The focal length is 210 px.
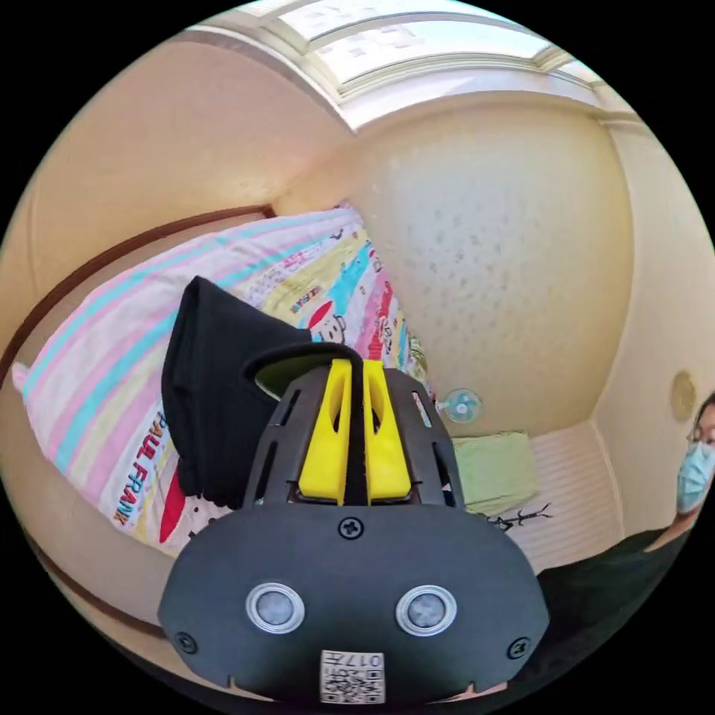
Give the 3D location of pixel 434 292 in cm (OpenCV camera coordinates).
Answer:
(58.5, -58.4, 159.7)

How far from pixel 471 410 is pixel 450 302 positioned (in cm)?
106.6

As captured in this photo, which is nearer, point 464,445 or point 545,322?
point 545,322

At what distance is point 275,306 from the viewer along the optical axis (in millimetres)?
572

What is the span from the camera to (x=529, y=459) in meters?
2.084

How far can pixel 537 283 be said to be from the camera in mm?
1298

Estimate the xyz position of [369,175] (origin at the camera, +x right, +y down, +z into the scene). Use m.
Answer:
(0.050, -1.350, 1.140)

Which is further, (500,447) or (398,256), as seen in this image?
(500,447)

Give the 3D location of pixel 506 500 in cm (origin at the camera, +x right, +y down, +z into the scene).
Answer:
(180.0, 171.5, 193.0)

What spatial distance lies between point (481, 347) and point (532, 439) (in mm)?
1915

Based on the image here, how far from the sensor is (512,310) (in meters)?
1.508

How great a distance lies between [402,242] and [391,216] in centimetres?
21.5

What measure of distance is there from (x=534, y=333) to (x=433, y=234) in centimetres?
128.5

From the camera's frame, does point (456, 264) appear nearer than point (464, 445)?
Yes

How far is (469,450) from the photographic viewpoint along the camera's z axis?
245.8 cm

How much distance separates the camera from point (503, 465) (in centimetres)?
215.2

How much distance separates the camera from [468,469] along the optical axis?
2.323 meters

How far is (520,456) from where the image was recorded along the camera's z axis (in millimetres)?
2119

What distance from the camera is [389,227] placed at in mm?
1363

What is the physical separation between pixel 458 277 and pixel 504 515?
2.833 m

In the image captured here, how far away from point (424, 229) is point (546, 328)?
56.26 inches
